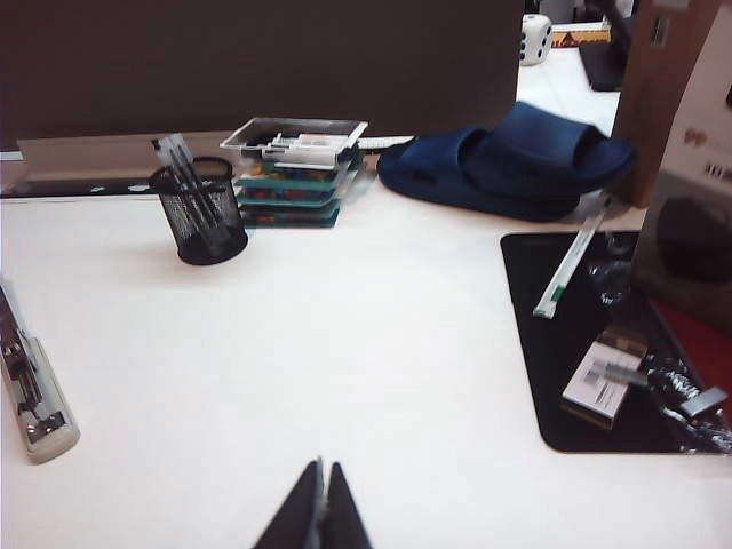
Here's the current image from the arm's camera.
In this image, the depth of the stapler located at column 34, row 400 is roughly 17.4 inches.
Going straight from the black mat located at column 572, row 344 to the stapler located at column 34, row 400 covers 18.2 inches.
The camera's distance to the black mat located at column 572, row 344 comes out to 17.8 inches.
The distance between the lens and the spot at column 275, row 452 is 15.5 inches.
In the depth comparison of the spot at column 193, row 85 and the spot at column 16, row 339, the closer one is the spot at column 16, row 339.
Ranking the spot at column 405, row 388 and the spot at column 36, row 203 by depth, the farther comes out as the spot at column 36, row 203.
